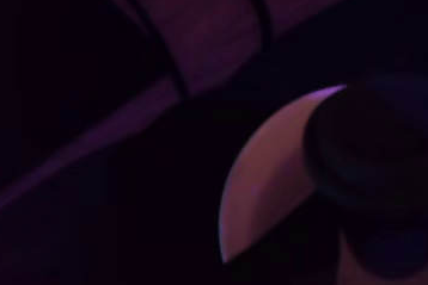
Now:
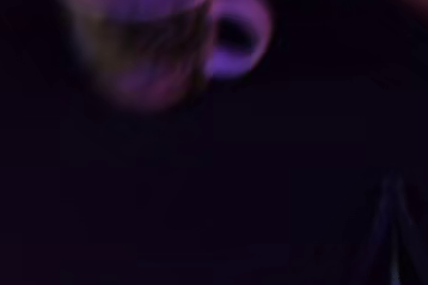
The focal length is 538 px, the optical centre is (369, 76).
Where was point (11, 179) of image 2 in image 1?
out of view
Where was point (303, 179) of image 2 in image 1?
out of view
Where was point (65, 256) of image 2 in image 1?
out of view
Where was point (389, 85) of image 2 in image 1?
out of view
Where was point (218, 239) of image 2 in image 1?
out of view
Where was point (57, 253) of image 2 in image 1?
out of view
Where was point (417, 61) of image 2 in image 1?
out of view
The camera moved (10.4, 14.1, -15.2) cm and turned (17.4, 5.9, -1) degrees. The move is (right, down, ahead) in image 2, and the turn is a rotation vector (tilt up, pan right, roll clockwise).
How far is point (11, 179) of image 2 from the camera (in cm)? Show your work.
Match in image 1: out of view, so can't triangulate
Estimated depth ≈ 26.5 cm
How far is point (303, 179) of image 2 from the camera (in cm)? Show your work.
Match in image 1: out of view, so can't triangulate
Estimated depth ≈ 29.9 cm
